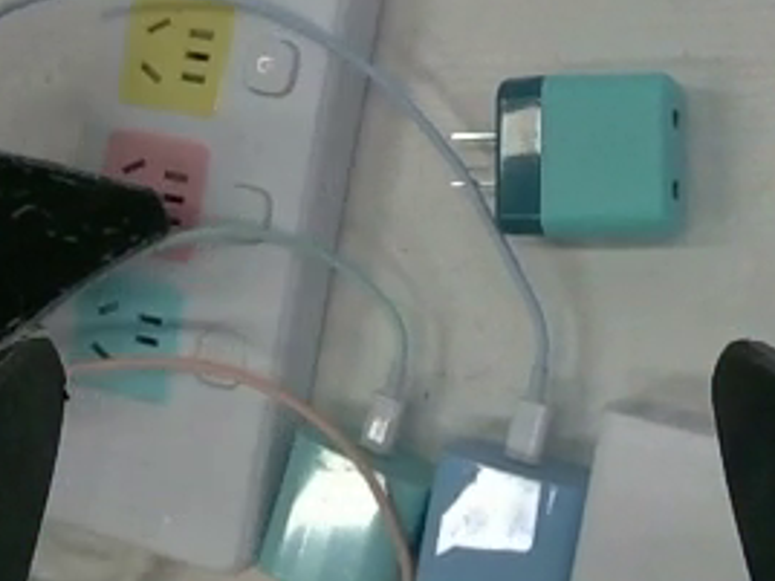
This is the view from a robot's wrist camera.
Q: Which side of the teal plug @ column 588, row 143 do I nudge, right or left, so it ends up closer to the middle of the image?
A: right
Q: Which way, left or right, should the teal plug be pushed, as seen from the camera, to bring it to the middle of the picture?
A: left
